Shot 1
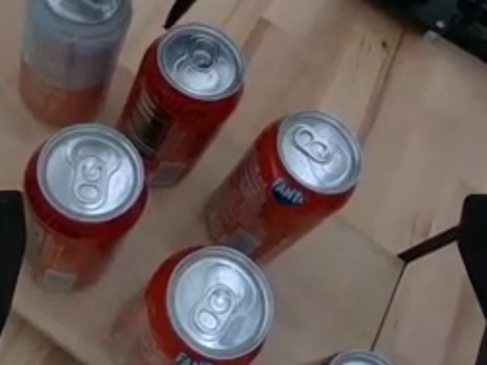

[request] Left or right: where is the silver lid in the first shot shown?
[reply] left
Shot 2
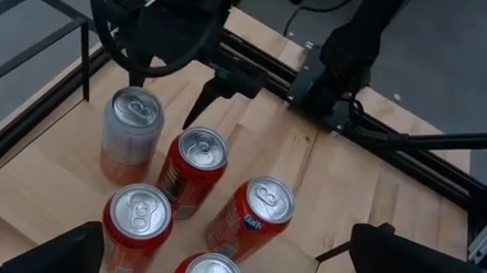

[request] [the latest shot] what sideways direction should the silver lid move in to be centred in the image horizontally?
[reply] right
